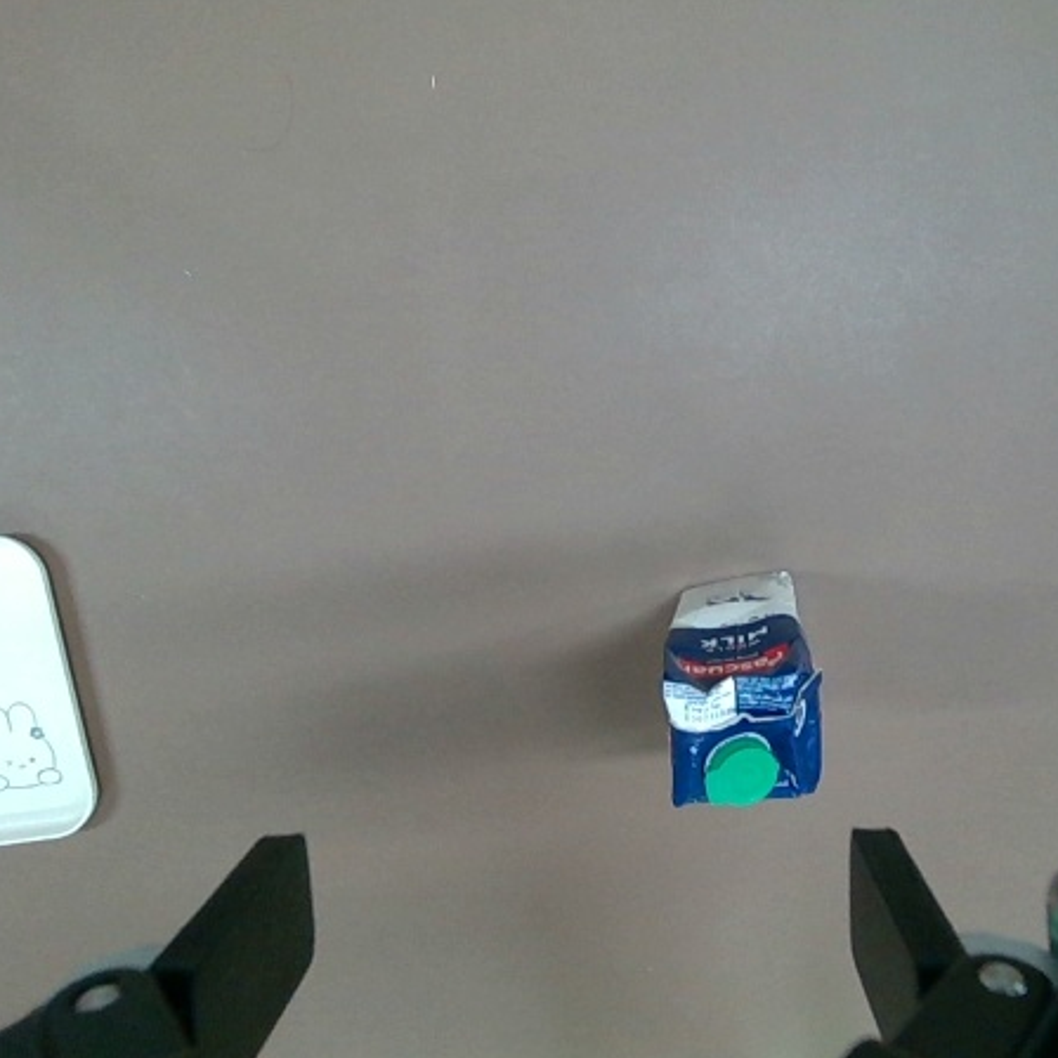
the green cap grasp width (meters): 0.03
